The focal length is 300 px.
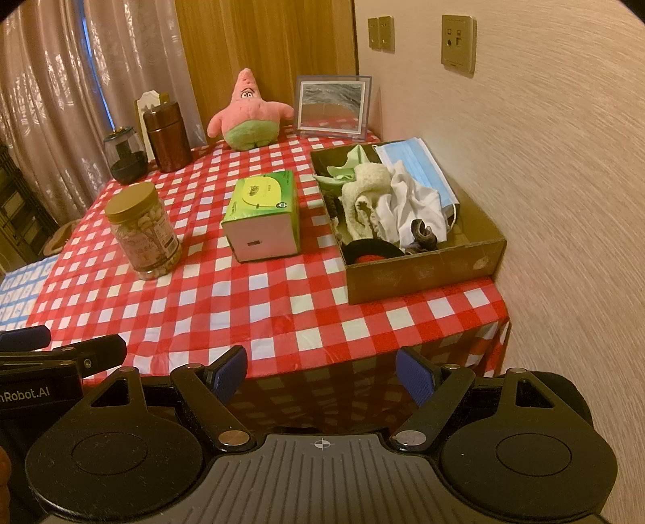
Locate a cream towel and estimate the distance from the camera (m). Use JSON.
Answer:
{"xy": [363, 194], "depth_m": 0.416}

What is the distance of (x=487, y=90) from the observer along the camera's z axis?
27.7 centimetres

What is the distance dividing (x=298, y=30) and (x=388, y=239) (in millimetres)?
711

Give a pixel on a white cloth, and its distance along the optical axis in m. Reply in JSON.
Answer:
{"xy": [415, 201], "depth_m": 0.414}

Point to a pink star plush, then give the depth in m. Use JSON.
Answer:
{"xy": [250, 113], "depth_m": 0.677}

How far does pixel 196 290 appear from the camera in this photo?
1.346ft

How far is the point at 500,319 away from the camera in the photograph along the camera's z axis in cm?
32.6

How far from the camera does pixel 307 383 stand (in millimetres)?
334

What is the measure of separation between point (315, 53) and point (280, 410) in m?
0.897

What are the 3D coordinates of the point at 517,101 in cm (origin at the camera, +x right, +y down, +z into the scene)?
(21.1, -19.4, 23.4)

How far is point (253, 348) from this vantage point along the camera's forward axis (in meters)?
0.335

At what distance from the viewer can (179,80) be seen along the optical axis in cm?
127.9

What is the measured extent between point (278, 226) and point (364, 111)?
18.23 inches

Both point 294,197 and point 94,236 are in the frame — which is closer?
point 294,197

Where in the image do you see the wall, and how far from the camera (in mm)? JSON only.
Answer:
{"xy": [544, 181], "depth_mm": 235}

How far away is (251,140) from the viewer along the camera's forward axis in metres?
0.724

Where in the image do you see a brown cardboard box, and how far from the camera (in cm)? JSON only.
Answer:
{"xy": [423, 273], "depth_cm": 34.5}

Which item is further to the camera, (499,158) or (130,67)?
(130,67)

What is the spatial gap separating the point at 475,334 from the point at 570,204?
19.4 centimetres

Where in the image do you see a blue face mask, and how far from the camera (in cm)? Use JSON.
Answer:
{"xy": [419, 165], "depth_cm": 47.2}

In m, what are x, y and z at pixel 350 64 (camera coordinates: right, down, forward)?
(0.086, -0.648, 0.737)

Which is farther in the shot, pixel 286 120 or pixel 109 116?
pixel 109 116

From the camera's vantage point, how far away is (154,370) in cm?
31.8
